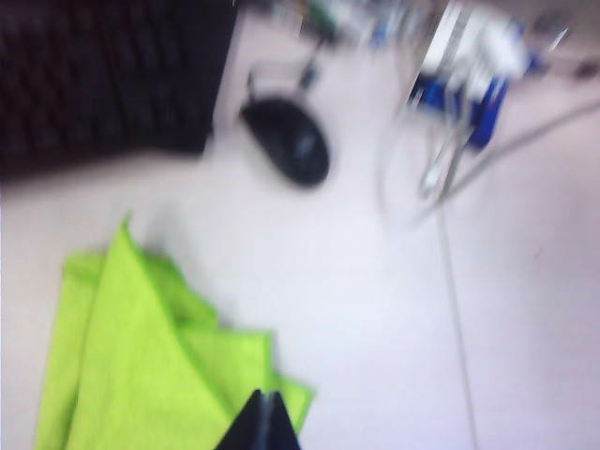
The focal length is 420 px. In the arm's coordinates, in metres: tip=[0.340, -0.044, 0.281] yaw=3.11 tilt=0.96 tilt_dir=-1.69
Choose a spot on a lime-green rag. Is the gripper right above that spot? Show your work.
Lime-green rag: at (144, 372)
Going straight down, the gripper lands at: (245, 418)
Offset right in the image ≈ -0.073 m
Offset up in the image ≈ 0.027 m
Image right, in the arm's axes = (cos(yaw), sin(yaw)) = (cos(3.11), sin(3.11)) = (-1.000, 0.032)
Image up, in the arm's axes = (-sin(yaw), cos(yaw)) = (-0.032, -1.000)
Move = offset right × image right + offset up × image up = -0.073 × (-1.000, 0.032) + 0.027 × (-0.032, -1.000) = (0.072, -0.029) m
Goal = tip + move = (0.340, -0.044) + (0.072, -0.029) = (0.412, -0.073) m
Distance to move = √(0.072² + (-0.029)²) = 0.078 m
Lined up (within 0.02 m)? 0.078 ≥ 0.02, so no
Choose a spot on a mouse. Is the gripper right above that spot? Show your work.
Mouse: at (292, 141)
Going straight down, the gripper lands at: (245, 418)
Offset right in the image ≈ 0.022 m
Offset up in the image ≈ 0.231 m
Image right, in the arm's axes = (cos(yaw), sin(yaw)) = (cos(3.11), sin(3.11)) = (-1.000, 0.032)
Image up, in the arm's axes = (-sin(yaw), cos(yaw)) = (-0.032, -1.000)
Move = offset right × image right + offset up × image up = 0.022 × (-1.000, 0.032) + 0.231 × (-0.032, -1.000) = (-0.029, -0.230) m
Goal = tip + move = (0.340, -0.044) + (-0.029, -0.230) = (0.311, -0.274) m
Distance to move = √((-0.029)² + (-0.230)²) = 0.232 m
Lined up (within 0.02 m)? 0.232 ≥ 0.02, so no
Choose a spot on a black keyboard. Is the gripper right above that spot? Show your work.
Black keyboard: at (103, 77)
Going straight down, the gripper lands at: (245, 418)
Offset right in the image ≈ -0.143 m
Offset up in the image ≈ 0.259 m
Image right, in the arm's axes = (cos(yaw), sin(yaw)) = (cos(3.11), sin(3.11)) = (-1.000, 0.032)
Image up, in the arm's axes = (-sin(yaw), cos(yaw)) = (-0.032, -1.000)
Move = offset right × image right + offset up × image up = -0.143 × (-1.000, 0.032) + 0.259 × (-0.032, -1.000) = (0.135, -0.264) m
Goal = tip + move = (0.340, -0.044) + (0.135, -0.264) = (0.475, -0.308) m
Distance to move = √(0.135² + (-0.264)²) = 0.297 m
Lined up (within 0.02 m)? 0.297 ≥ 0.02, so no
